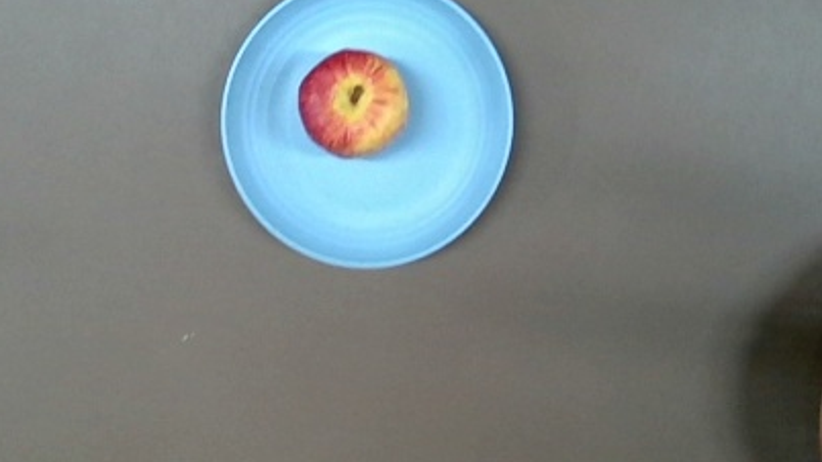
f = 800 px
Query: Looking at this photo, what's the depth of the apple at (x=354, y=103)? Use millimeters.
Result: 501mm
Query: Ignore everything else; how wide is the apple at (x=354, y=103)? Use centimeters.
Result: 6.8cm
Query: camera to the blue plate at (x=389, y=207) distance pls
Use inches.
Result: 22.3in
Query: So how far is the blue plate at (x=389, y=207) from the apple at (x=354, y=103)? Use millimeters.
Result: 95mm
